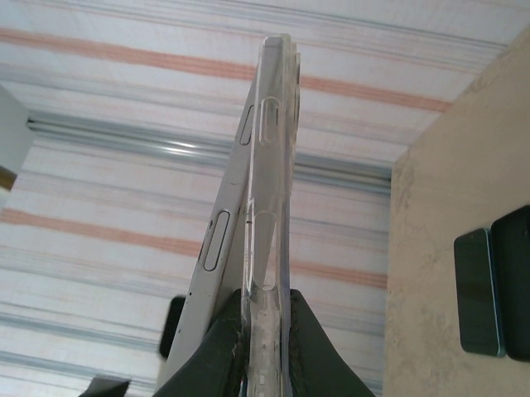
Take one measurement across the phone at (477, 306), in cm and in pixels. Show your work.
Actual size ≈ 14.4 cm
Endpoints: (468, 233), (483, 354)
Apparent size = √((483 - 468)² + (354 - 233)²) = 122 px
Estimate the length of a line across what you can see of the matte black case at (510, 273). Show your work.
Actual size ≈ 15.1 cm
Endpoints: (510, 213), (510, 356)
Apparent size = 356 - 213 = 143 px
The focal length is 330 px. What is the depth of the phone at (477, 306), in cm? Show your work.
Depth = focal length · actual size / apparent size = 330 · 14.4 / 122 = 39.0 cm
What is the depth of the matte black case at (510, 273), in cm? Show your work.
Depth = focal length · actual size / apparent size = 330 · 15.1 / 143 = 34.8 cm
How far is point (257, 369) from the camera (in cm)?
7.5
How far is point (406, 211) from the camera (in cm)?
66.5
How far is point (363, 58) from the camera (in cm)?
49.5
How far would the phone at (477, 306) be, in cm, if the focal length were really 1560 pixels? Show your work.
Depth = focal length · actual size / apparent size = 1560 · 14.4 / 122 = 184.1 cm
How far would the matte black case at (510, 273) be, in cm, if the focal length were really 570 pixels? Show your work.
Depth = focal length · actual size / apparent size = 570 · 15.1 / 143 = 60.2 cm
